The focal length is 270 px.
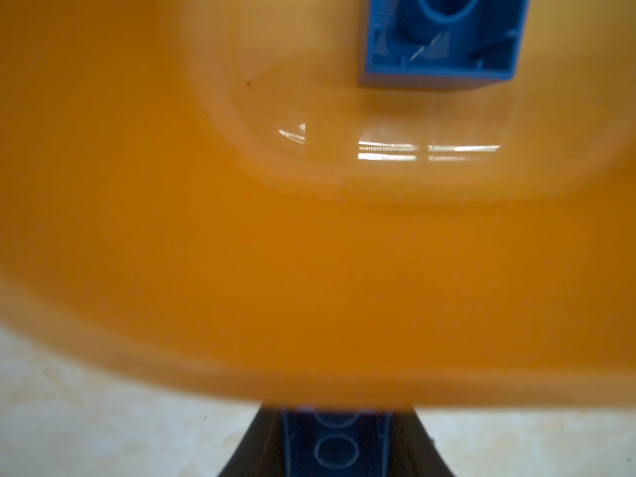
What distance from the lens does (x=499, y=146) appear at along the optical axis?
0.079 meters

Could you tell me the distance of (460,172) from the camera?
81 mm

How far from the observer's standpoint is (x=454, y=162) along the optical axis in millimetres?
81

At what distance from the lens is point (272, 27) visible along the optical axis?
73 millimetres

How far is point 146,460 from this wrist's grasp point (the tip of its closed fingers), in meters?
0.104

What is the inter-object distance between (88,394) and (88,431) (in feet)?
0.067

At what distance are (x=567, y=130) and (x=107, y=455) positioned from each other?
0.720ft

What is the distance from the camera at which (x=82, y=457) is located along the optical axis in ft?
0.434

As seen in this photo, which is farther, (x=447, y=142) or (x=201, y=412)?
(x=201, y=412)

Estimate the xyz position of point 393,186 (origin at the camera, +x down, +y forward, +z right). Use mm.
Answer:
(-15, 82, 24)

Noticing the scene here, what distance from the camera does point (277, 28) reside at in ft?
0.239

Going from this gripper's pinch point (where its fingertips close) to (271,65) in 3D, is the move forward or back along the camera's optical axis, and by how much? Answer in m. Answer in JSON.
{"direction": "back", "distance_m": 0.019}

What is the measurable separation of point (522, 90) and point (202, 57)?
92 mm

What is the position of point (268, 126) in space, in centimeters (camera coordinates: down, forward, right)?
(-3.1, 8.0, -1.4)

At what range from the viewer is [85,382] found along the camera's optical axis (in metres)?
0.118

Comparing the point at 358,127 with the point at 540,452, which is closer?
the point at 358,127

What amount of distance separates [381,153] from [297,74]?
3.2 centimetres

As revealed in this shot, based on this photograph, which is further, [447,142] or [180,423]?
[180,423]

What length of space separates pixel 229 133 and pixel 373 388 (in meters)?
0.073

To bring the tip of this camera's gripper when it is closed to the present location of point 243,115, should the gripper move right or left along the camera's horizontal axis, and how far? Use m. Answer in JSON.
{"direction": "left", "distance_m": 0.027}

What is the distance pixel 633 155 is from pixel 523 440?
121mm

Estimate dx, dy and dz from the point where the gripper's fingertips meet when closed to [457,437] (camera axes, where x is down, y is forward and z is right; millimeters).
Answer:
(37, 26, 59)

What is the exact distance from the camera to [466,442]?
0.399 feet

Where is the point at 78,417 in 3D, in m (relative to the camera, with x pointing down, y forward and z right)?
(0.073, 0.125, -0.103)

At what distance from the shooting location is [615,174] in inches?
2.80
